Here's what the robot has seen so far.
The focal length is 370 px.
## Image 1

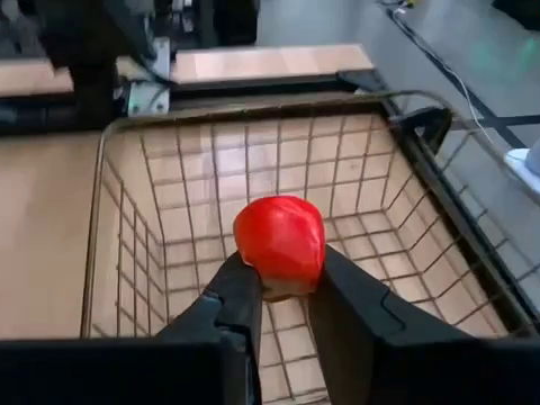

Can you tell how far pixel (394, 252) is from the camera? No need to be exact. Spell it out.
thirty-six centimetres
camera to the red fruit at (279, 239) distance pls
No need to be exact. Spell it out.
nine centimetres
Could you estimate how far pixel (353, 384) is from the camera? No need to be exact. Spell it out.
seven centimetres
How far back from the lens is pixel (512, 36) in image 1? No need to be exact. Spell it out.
two hundred eighty-five centimetres
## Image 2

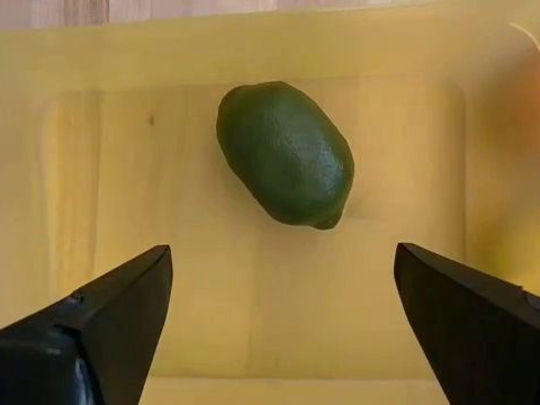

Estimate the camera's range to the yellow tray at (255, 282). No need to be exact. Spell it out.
twenty-one centimetres
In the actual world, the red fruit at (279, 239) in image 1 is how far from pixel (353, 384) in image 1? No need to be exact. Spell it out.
three centimetres
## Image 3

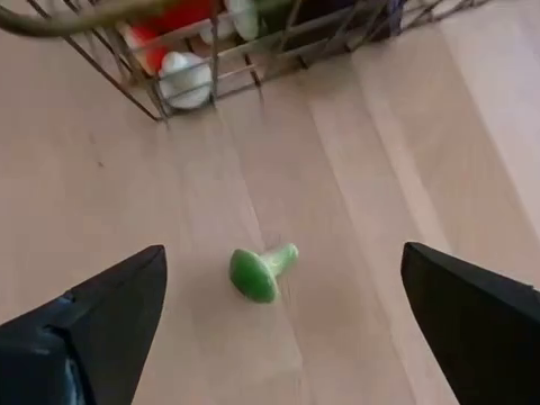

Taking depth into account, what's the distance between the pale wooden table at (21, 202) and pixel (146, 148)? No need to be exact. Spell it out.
eight centimetres
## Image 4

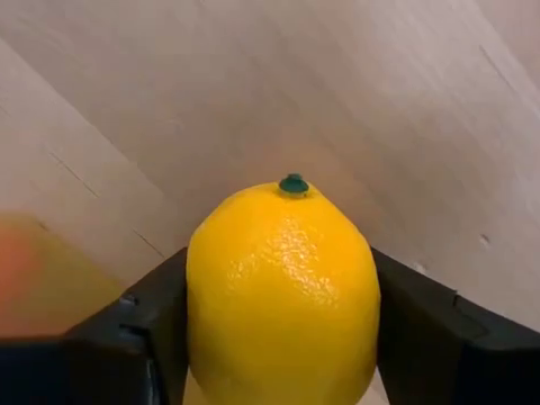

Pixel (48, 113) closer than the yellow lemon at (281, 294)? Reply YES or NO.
NO
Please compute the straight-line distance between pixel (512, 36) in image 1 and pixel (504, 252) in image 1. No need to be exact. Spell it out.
three hundred twenty-two centimetres
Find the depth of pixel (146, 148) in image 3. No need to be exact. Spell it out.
twenty-one centimetres
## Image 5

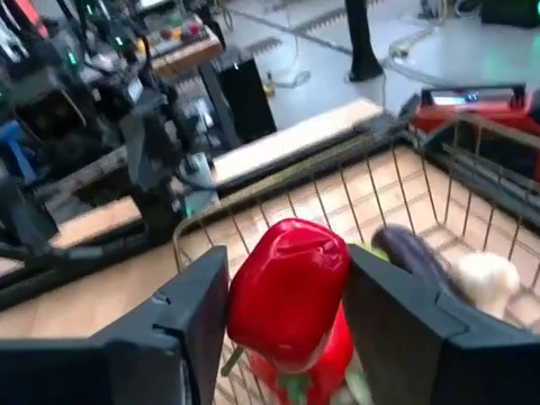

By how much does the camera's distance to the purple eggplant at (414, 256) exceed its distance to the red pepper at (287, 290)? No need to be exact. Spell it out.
twenty-five centimetres
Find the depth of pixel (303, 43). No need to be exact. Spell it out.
four hundred eighteen centimetres
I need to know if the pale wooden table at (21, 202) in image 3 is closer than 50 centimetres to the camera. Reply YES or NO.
YES
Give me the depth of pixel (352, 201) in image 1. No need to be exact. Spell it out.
forty centimetres
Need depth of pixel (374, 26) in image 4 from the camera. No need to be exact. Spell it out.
ten centimetres
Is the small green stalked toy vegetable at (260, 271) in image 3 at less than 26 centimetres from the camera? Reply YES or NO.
YES
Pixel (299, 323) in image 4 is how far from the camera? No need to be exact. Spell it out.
seven centimetres
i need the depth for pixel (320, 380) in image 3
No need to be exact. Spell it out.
nineteen centimetres
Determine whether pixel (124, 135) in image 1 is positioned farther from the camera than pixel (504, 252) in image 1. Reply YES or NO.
YES
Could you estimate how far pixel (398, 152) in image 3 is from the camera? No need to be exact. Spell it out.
twenty-two centimetres
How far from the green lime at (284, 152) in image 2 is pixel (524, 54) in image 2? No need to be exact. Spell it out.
eleven centimetres
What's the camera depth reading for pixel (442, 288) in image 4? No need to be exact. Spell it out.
eight centimetres
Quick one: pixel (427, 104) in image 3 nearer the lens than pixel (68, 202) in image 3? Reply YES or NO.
NO
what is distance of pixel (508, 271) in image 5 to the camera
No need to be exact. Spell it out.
thirty-one centimetres
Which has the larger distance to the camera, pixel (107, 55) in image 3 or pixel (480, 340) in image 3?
pixel (107, 55) in image 3
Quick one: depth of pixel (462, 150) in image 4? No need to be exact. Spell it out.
eleven centimetres
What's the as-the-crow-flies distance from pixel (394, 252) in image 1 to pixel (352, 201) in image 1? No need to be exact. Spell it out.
seven centimetres
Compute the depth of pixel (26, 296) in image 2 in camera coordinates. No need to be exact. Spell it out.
twenty centimetres
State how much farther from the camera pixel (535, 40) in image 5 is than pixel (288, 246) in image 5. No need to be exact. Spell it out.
two hundred sixty-seven centimetres
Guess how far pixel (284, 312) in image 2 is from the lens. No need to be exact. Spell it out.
twenty-one centimetres
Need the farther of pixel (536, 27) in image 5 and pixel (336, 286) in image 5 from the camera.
pixel (536, 27) in image 5
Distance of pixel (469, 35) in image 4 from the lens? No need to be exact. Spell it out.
nine centimetres
